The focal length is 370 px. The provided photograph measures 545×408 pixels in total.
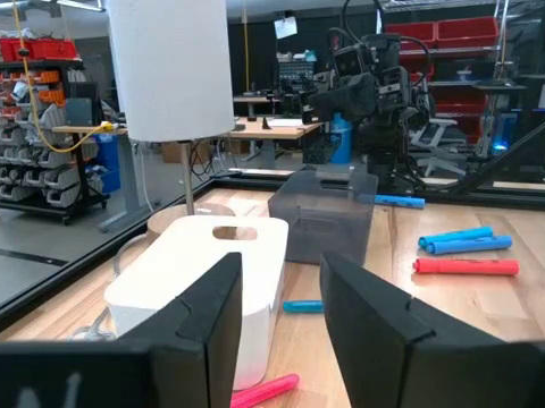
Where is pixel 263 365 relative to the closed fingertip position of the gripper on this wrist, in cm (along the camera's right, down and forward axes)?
(-1.1, 11.6, 19.8)

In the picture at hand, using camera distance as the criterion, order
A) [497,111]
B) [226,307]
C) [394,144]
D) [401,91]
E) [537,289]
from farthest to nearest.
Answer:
[497,111]
[394,144]
[401,91]
[537,289]
[226,307]

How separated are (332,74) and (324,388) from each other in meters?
0.48

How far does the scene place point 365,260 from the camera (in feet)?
1.64

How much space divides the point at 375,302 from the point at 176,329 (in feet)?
0.13

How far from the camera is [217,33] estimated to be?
48.7 centimetres

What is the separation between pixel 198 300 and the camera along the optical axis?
72mm

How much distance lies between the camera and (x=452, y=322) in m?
0.07

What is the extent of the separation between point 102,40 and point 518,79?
4.61m

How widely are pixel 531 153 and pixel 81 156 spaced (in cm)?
302.8

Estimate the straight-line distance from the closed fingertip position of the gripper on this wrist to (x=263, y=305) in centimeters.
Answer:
17.7

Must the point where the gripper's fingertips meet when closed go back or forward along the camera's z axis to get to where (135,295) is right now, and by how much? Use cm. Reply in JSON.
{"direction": "forward", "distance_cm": 18.2}

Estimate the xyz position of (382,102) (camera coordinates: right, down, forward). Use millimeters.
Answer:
(170, -159, 587)

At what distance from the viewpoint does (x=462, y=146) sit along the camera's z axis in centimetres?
376.5

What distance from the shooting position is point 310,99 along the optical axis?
56.7cm

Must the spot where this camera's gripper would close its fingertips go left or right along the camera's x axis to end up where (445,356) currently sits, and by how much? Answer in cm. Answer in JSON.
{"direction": "right", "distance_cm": 2.0}

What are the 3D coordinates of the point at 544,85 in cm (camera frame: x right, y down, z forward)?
(259.2, -113.3, 365.1)

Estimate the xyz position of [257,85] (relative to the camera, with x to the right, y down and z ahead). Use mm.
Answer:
(-226, -1690, 5249)

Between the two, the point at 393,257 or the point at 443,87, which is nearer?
the point at 393,257

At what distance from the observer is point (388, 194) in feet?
2.41

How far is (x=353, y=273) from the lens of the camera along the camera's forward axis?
90mm

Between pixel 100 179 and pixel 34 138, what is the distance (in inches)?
25.96

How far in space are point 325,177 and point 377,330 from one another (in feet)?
1.99

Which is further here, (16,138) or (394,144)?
(16,138)

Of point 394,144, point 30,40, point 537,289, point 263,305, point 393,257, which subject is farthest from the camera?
point 30,40

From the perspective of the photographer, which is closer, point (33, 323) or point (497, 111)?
point (33, 323)

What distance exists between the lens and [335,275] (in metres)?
0.09
